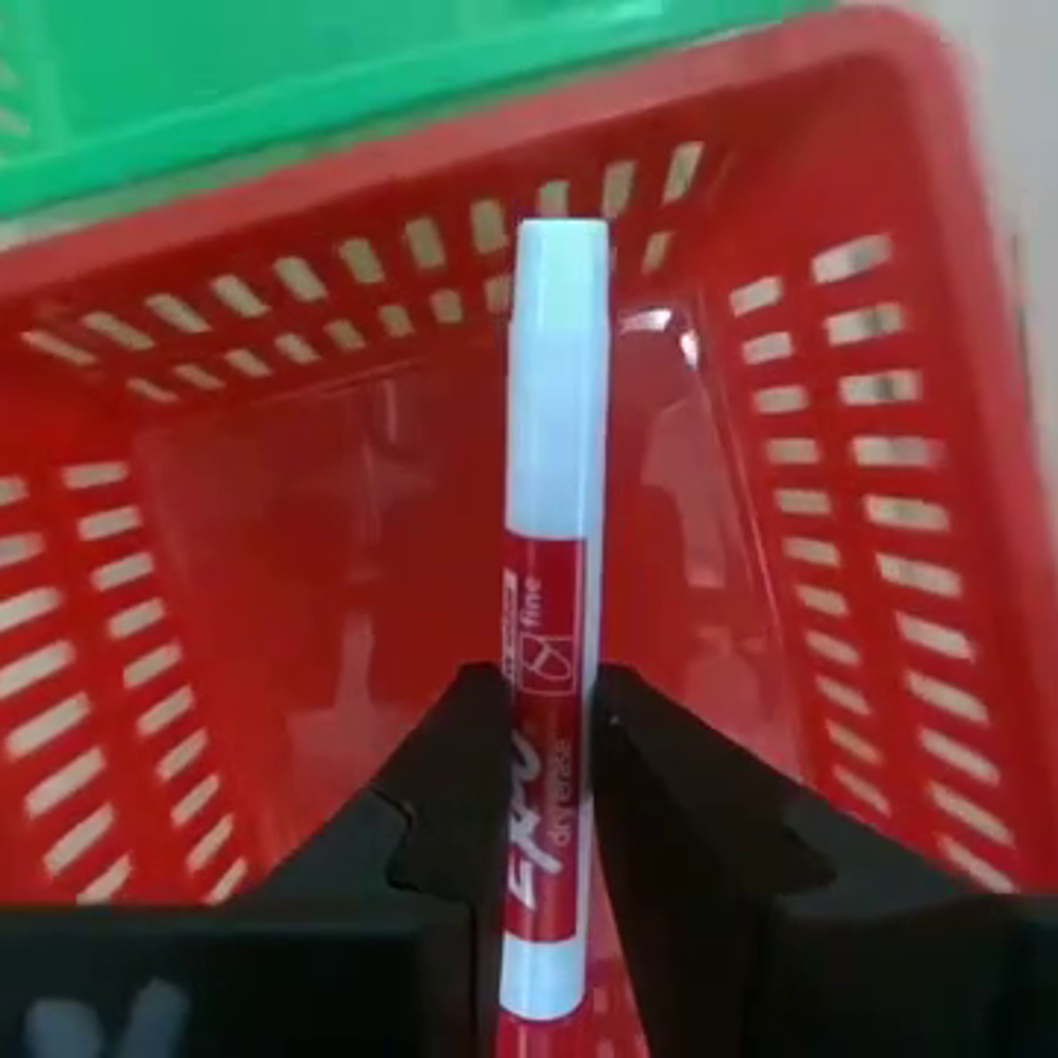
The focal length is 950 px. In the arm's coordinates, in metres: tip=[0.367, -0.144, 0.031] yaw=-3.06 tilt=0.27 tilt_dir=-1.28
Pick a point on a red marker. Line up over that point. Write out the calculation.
Red marker: at (545, 636)
Where the gripper would land: (540, 631)
Error right in the image ≈ -0.001 m
Error up in the image ≈ 0.009 m
Image right, in the arm's axes = (cos(yaw), sin(yaw)) = (cos(-3.06), sin(-3.06)) = (-0.997, -0.082)
Image up, in the arm's axes = (-sin(yaw), cos(yaw)) = (0.082, -0.997)
Move = error right × image right + error up × image up = -0.001 × (-0.997, -0.082) + 0.009 × (0.082, -0.997) = (0.002, -0.009) m
New position = tip + move = (0.367, -0.144) + (0.002, -0.009) = (0.369, -0.153) m
Length of the move = √(0.002² + (-0.009)²) = 0.009 m
Lined up before moving (within 0.02 m)? 0.009 < 0.02, so yes
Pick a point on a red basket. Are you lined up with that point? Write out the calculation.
Red basket: at (894, 442)
Where the gripper would land: (540, 631)
Error right in the image ≈ 0.036 m
Error up in the image ≈ 0.029 m
Image right, in the arm's axes = (cos(yaw), sin(yaw)) = (cos(-3.06), sin(-3.06)) = (-0.997, -0.082)
Image up, in the arm's axes = (-sin(yaw), cos(yaw)) = (0.082, -0.997)
Move = error right × image right + error up × image up = 0.036 × (-0.997, -0.082) + 0.029 × (0.082, -0.997) = (-0.034, -0.032) m
New position = tip + move = (0.367, -0.144) + (-0.034, -0.032) = (0.333, -0.176) m
Length of the move = √((-0.034)² + (-0.032)²) = 0.047 m
Lined up (within 0.02 m)? 0.047 ≥ 0.02, so no
